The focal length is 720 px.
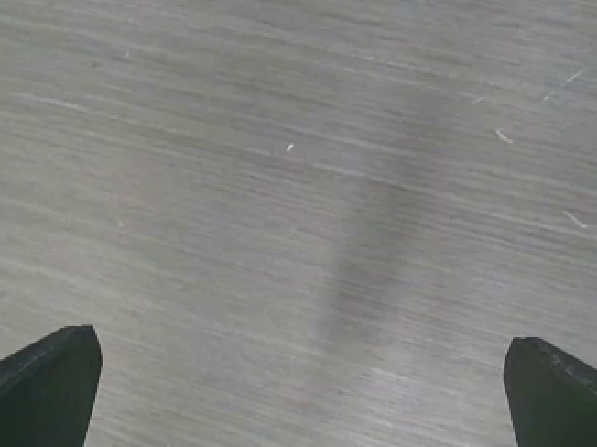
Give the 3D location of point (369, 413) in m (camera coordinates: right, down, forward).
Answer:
(0.033, 0.088, 0.326)

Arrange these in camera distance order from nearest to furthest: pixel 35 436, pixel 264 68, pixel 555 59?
pixel 35 436 → pixel 555 59 → pixel 264 68

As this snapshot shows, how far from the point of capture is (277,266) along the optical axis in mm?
336

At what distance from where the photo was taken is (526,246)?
0.313 meters

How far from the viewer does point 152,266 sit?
34.8 cm

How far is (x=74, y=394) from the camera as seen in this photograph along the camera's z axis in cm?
13.9

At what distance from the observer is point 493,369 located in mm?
315

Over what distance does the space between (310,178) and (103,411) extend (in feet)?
0.507

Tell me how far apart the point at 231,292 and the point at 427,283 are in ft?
0.302

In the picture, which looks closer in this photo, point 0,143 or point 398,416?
point 398,416

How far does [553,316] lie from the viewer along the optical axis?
0.310 meters

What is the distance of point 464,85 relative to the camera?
31.9 centimetres

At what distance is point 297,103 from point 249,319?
10.3 cm

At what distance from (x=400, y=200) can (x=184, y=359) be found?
0.421 ft

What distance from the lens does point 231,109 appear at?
34.1 cm

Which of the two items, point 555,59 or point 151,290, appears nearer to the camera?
point 555,59

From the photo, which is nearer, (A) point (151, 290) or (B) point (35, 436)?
(B) point (35, 436)

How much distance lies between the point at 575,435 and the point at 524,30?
0.242 m

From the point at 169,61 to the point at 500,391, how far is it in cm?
21.7

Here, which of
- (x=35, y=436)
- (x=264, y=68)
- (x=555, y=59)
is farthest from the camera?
(x=264, y=68)

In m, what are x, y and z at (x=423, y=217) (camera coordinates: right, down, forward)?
(0.056, -0.003, 0.322)

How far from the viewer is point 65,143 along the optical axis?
1.175 ft

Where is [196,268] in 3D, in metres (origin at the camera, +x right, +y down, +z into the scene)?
(-0.049, 0.022, 0.344)
